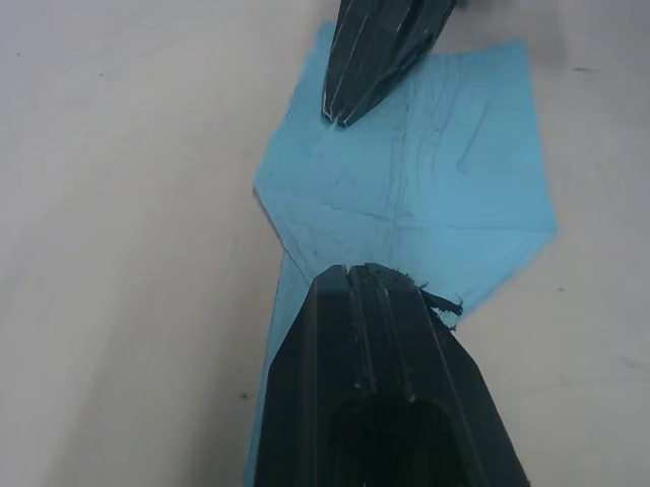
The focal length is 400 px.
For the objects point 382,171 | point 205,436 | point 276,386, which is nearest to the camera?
point 276,386

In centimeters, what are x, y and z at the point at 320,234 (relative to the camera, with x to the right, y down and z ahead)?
(-0.1, -0.2, 10.7)

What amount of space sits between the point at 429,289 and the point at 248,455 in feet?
0.180

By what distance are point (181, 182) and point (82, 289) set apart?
1.61 inches

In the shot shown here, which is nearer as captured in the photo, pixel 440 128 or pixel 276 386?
pixel 276 386

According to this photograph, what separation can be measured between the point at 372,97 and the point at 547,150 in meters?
0.057

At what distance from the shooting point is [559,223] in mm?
107

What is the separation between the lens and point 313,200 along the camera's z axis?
11.3cm

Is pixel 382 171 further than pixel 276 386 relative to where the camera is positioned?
Yes

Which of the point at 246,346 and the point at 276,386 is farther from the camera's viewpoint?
the point at 246,346

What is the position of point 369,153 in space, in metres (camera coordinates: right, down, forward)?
(0.013, -0.027, 0.121)

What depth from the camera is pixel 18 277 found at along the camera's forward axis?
0.110 meters

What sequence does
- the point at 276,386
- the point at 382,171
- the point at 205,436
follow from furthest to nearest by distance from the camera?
the point at 382,171, the point at 205,436, the point at 276,386

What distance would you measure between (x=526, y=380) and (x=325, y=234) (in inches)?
2.32

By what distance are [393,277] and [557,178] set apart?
0.233ft

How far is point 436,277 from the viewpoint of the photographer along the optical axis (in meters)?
0.099

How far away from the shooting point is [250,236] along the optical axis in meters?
0.111

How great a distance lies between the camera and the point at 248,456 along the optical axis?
0.083m

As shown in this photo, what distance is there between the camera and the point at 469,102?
0.129m

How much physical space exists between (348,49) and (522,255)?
3.19 inches

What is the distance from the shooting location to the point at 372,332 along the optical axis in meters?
0.064

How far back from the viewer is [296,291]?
0.332 feet

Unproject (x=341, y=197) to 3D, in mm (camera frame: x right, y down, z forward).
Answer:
(5, -13, 114)
